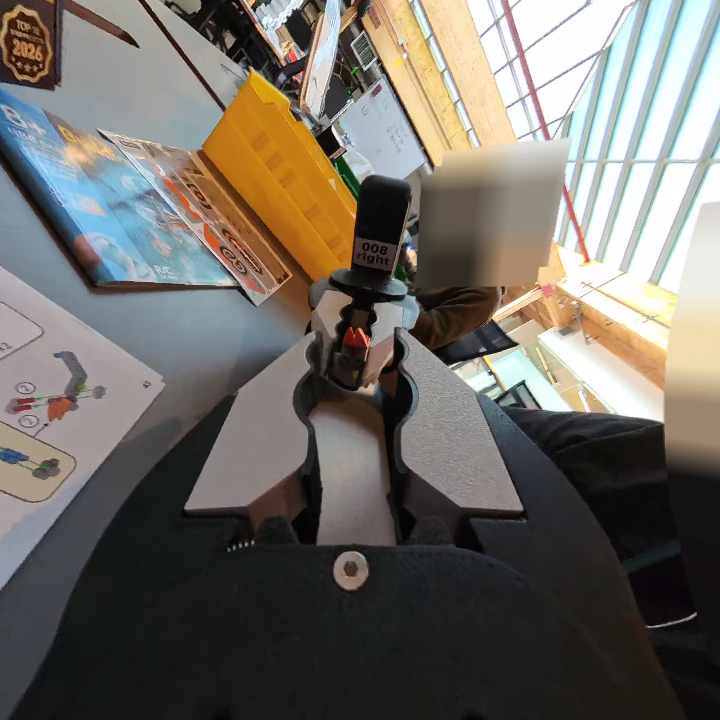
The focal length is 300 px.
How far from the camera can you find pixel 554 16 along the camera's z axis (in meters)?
4.722

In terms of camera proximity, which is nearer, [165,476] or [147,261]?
[165,476]

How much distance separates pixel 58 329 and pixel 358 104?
3.708 m

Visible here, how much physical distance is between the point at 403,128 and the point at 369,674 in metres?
3.866

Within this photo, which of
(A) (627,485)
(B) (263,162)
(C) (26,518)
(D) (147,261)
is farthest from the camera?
(B) (263,162)

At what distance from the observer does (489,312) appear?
3.312ft

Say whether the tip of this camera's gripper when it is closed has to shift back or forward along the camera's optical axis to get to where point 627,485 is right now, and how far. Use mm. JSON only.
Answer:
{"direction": "forward", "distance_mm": 162}

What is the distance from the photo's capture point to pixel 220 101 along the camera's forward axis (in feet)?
1.857

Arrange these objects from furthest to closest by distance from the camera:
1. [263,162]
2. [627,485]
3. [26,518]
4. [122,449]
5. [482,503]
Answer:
[263,162] > [627,485] > [122,449] > [26,518] > [482,503]

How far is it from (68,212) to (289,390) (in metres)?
0.172

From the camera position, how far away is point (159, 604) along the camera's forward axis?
0.047 m

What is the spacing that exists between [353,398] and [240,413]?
0.909 ft

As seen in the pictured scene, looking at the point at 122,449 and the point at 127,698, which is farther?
the point at 122,449

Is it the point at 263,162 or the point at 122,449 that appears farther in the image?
the point at 263,162

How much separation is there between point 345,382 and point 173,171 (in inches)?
10.47

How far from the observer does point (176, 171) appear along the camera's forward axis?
28.1 cm

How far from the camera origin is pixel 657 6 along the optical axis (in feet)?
12.902

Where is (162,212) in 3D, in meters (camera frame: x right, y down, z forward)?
(-0.153, -0.114, 0.234)

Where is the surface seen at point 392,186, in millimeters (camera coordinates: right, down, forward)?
(26, -137, 239)

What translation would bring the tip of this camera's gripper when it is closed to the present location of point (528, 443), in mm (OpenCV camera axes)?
(44, 36, -75)

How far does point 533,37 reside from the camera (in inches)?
193.24

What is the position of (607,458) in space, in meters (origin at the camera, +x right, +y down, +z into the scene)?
(0.281, 0.111, 0.343)

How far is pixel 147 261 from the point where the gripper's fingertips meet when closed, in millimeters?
148

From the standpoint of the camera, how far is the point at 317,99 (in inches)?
43.52

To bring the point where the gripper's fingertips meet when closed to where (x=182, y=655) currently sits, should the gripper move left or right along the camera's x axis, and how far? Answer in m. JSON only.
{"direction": "left", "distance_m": 0.024}

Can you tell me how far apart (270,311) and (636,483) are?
0.416 m

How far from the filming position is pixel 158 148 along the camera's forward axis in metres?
0.282
